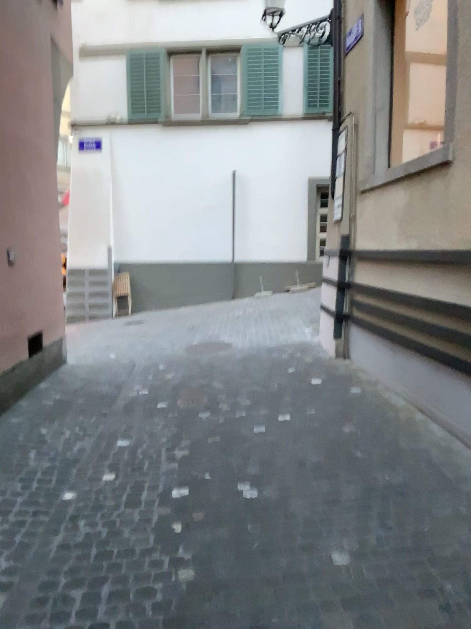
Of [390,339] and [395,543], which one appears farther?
[390,339]

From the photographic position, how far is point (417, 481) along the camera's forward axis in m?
3.14

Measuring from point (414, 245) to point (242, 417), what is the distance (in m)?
2.00

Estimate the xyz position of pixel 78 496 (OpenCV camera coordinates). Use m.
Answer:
(-0.95, 1.14, 3.19)

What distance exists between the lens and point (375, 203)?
16.4ft

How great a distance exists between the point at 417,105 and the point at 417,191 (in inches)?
25.5

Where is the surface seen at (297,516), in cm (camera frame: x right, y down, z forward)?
(34, 112, 283)

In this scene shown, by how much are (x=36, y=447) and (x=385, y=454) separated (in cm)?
254

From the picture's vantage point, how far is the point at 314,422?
4.27 metres

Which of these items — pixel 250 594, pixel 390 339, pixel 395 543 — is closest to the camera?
pixel 250 594

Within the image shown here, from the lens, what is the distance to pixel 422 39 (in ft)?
12.8

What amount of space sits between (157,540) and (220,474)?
2.67 ft

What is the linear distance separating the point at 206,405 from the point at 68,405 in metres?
1.31

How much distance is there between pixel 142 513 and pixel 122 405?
208 centimetres

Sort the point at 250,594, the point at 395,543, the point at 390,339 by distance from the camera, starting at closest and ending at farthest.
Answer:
the point at 250,594 < the point at 395,543 < the point at 390,339

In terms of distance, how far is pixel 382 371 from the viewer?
495cm

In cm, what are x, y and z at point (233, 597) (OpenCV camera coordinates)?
(-1, 122, 221)

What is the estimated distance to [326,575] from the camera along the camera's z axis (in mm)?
2324

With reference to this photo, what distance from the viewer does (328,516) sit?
2.81m

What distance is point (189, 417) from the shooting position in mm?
4586

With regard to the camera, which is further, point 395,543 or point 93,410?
point 93,410

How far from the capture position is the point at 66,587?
234 centimetres
